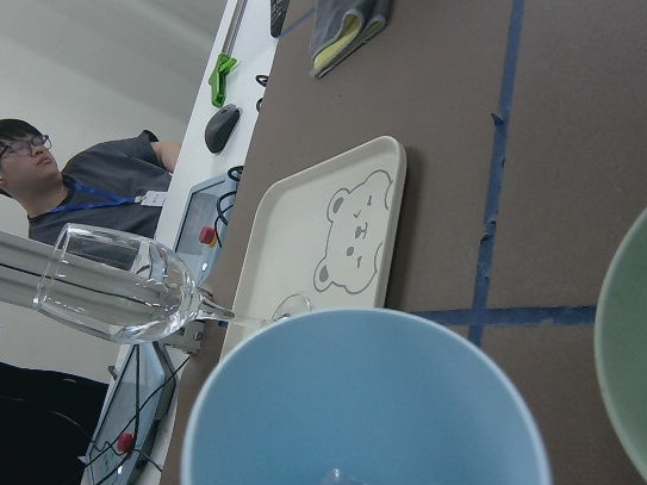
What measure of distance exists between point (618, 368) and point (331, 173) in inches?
13.52

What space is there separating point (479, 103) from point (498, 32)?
5.4 centimetres

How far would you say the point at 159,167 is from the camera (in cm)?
170.3

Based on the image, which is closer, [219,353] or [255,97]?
[219,353]

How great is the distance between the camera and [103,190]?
1616 millimetres

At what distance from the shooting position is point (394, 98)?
0.469 metres

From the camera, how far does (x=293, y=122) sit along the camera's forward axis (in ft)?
2.048

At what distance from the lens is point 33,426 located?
132.7cm

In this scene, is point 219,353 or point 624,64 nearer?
point 624,64

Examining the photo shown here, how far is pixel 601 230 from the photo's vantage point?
278 mm

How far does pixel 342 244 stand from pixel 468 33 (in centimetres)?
18.9

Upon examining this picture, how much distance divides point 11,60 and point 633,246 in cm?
268.4

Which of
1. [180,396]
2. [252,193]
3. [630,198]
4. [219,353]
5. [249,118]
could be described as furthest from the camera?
[249,118]

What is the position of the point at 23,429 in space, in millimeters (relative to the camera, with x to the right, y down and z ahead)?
(-708, 442, 1301)

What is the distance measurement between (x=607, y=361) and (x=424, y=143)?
0.249 metres

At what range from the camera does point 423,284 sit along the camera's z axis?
0.366 m

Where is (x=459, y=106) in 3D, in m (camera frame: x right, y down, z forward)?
(0.097, -0.097, 0.397)

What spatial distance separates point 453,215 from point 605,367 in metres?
0.183

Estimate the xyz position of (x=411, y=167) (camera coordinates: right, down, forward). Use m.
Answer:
(0.067, -0.057, 0.419)

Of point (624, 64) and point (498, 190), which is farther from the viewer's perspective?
point (498, 190)

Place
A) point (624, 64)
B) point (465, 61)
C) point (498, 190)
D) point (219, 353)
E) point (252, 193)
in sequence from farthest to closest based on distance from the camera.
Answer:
point (252, 193), point (219, 353), point (465, 61), point (498, 190), point (624, 64)

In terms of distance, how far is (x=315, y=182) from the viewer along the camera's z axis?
531mm

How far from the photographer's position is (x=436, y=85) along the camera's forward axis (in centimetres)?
42.8
